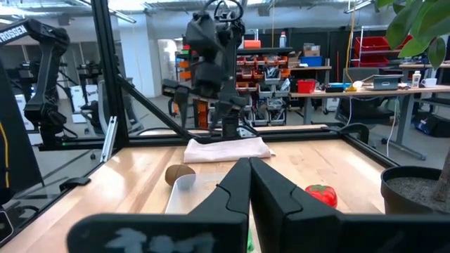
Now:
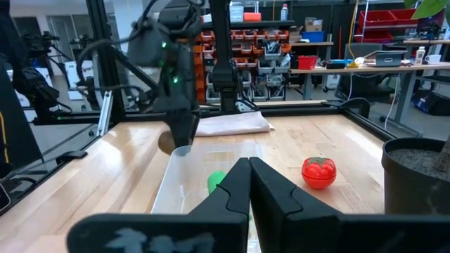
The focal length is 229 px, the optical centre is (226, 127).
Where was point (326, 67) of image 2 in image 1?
[325, 90]
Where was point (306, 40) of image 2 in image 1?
[304, 65]
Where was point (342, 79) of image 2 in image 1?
[342, 101]
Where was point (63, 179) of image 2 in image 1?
[66, 207]
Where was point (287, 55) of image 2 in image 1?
[287, 79]
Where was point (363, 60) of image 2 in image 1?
[361, 83]
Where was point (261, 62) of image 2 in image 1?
[261, 86]
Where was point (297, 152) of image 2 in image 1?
[298, 178]
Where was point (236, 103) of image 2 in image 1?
[237, 129]
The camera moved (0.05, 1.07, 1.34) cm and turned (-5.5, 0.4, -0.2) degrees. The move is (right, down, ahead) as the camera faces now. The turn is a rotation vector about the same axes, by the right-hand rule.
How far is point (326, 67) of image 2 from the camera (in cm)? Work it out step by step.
Same point in image 1: (325, 90)
Lens distortion: small
Corrected for the turn = (325, 90) rotated by (5.5, -0.4, 0.2) degrees = (325, 68)
Shift in x = 325 − 326 = -1 px, too small to triangulate
Depth by eye ≈ 206.5 cm
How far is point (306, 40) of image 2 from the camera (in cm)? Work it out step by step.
Same point in image 1: (304, 65)
Lens distortion: small
Corrected for the turn = (304, 65) rotated by (5.5, -0.4, 0.2) degrees = (305, 41)
Shift in x = 305 − 306 = -1 px, too small to triangulate
Depth by eye ≈ 346.1 cm
